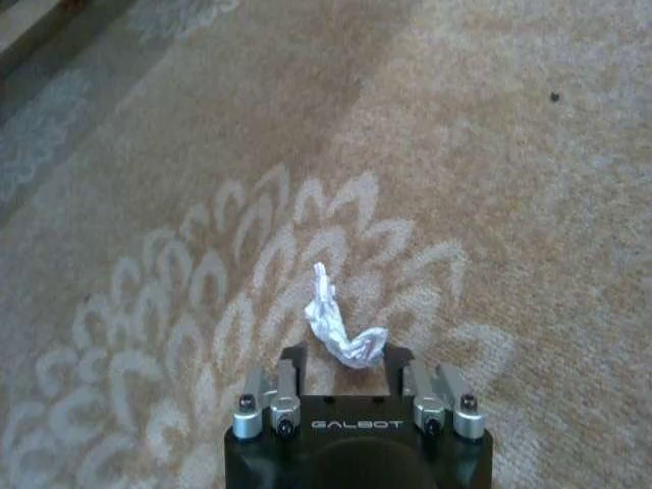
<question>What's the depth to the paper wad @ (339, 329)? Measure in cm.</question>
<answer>approx. 23.3 cm</answer>
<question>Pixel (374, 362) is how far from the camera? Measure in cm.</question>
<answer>approx. 22.3 cm</answer>
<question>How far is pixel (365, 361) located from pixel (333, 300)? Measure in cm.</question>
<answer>approx. 4.3 cm</answer>
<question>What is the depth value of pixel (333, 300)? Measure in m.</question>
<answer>approx. 0.247 m</answer>
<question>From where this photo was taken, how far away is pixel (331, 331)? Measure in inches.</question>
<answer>approx. 9.1 in</answer>
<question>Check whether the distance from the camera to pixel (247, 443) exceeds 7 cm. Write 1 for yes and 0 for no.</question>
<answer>1</answer>
